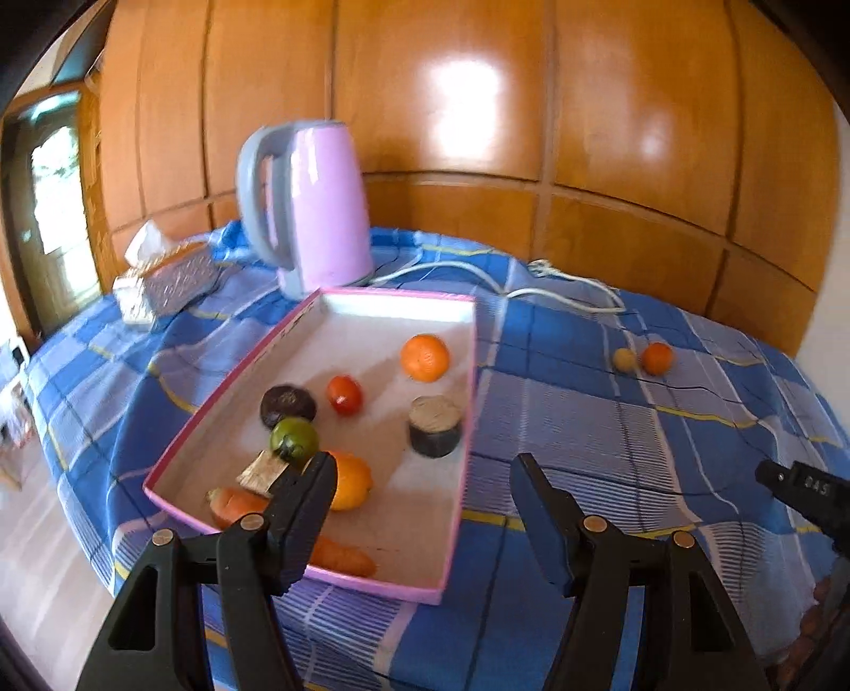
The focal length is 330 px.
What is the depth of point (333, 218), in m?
0.370
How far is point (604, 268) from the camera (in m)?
0.499
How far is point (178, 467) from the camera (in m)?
0.170
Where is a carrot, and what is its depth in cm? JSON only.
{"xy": [340, 556], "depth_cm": 13.2}
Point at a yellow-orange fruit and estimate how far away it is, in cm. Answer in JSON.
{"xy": [350, 481], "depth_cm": 16.5}
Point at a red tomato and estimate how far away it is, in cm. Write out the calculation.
Position in the image: (344, 395)
Opposite edges: (336, 376), (354, 415)
Apparent span = sqrt((354 - 336)^2 + (415 - 376)^2) = 43 px
Physical span ≈ 3.1 cm
Depth = focal length * physical span / apparent span = 330 * 3.1 / 43 = 23.8 cm
